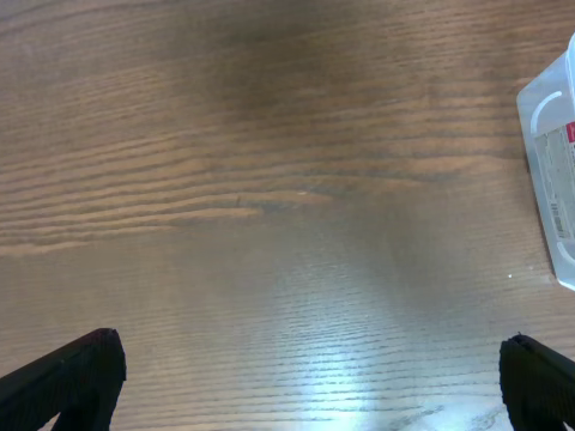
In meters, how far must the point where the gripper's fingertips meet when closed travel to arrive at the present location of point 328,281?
0.229

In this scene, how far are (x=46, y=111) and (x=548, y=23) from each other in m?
0.433

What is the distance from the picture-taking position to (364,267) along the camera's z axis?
318 millimetres

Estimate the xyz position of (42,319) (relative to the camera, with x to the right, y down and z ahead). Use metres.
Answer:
(-0.214, 0.091, 0.352)

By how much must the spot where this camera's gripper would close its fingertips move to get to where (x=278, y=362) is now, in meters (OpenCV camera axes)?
(-0.012, 0.089, 0.231)

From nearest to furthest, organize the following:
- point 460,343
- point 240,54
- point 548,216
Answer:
point 548,216 < point 460,343 < point 240,54

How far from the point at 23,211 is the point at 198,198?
15.9 cm

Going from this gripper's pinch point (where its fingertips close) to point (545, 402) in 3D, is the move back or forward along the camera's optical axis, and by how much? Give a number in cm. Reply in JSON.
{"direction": "back", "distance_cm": 2.1}

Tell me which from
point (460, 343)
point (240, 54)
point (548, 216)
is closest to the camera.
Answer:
point (548, 216)

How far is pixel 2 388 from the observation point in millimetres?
67

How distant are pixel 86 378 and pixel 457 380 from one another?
0.304m

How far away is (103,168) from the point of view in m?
0.347

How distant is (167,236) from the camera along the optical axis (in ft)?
1.113

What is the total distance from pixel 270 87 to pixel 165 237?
0.155 m

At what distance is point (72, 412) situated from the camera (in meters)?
0.085

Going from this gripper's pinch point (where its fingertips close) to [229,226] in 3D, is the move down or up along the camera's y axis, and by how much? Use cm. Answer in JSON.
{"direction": "up", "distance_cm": 2.4}

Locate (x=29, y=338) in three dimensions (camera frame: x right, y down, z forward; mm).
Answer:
(-226, 108, 354)

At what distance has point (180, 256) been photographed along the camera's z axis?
337 mm

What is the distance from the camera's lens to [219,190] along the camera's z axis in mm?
334

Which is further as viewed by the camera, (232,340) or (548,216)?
(232,340)

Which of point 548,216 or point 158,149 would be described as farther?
point 158,149

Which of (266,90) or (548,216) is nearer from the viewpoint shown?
(548,216)

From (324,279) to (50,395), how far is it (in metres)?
0.259

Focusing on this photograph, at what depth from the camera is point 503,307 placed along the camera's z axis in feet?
0.994

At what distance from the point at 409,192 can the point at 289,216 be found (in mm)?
101

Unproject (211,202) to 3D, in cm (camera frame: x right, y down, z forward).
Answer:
(-6.4, -1.1, 33.5)

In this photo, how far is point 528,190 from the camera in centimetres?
30.2
